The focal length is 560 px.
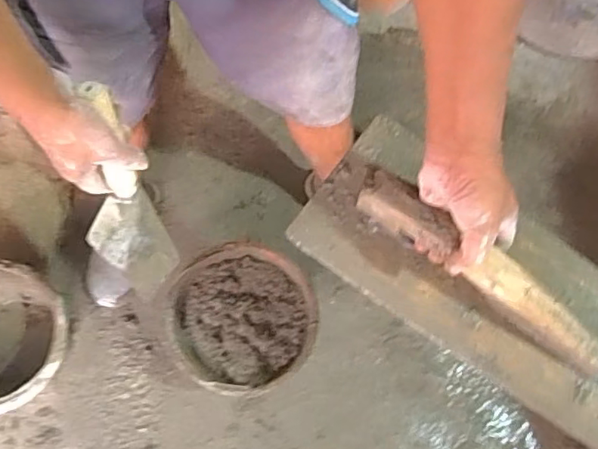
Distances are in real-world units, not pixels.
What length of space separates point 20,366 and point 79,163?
692mm

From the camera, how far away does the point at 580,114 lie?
1290 mm

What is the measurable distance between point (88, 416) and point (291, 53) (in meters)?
0.785

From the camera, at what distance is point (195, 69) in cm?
122.1

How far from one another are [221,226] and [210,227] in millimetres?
22

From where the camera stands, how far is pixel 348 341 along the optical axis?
43.26 inches

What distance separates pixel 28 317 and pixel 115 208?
0.548 m

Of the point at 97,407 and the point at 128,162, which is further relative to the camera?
the point at 97,407

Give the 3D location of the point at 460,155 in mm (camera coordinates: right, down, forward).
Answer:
(130, -55, 463)

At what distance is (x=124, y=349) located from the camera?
1.065 metres

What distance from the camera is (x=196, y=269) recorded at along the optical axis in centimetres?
98.6

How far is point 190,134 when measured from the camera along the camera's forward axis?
1207 mm

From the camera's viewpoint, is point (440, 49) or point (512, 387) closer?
point (440, 49)

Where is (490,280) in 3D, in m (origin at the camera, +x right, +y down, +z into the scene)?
(0.174, 0.052, 0.516)

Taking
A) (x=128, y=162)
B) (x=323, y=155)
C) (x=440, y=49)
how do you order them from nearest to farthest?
1. (x=440, y=49)
2. (x=128, y=162)
3. (x=323, y=155)

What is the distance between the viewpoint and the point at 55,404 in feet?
3.431

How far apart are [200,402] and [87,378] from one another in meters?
0.228

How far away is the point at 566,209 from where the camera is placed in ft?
4.083

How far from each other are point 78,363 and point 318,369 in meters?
0.470

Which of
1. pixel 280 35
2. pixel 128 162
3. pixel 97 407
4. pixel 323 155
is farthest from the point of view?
pixel 97 407

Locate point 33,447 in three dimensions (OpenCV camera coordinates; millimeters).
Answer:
(-501, 420, 1017)

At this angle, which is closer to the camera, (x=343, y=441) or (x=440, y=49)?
(x=440, y=49)

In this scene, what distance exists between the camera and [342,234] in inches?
22.92
